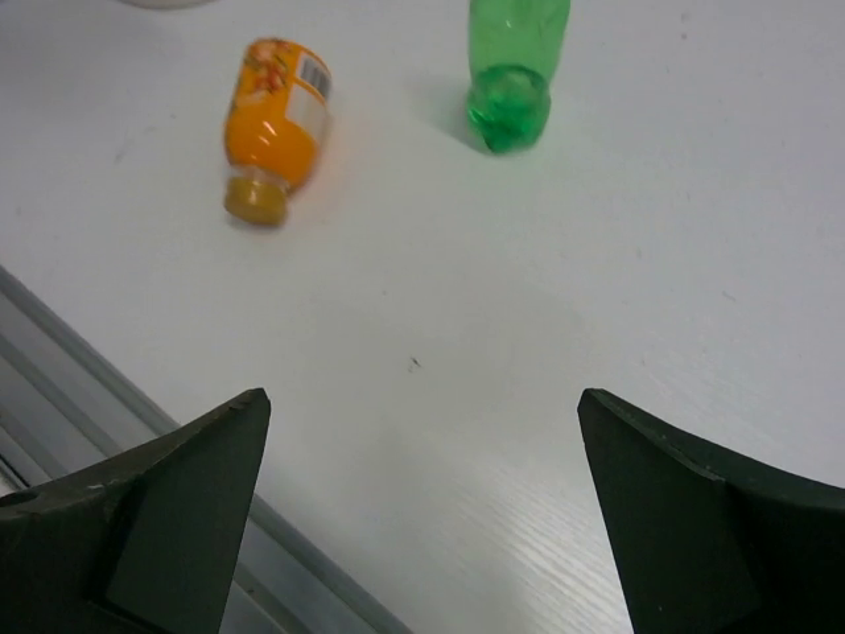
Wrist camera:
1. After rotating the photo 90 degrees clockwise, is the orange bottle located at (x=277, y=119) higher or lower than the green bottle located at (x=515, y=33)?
higher
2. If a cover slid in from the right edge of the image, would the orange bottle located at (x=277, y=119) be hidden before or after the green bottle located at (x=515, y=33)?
after
